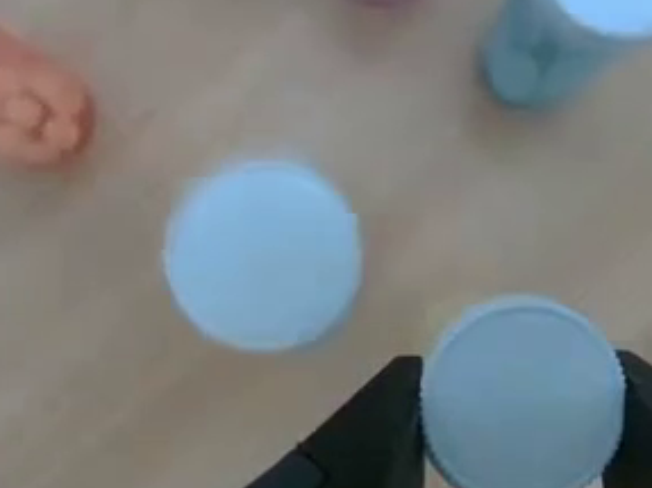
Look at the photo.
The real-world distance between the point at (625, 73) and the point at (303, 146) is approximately 7 centimeters.
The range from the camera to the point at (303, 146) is 16 centimeters.
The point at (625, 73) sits 16 centimeters from the camera.
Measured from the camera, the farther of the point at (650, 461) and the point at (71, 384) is the point at (71, 384).
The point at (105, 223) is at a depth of 17 centimeters.
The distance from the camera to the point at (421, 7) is 16 centimeters.
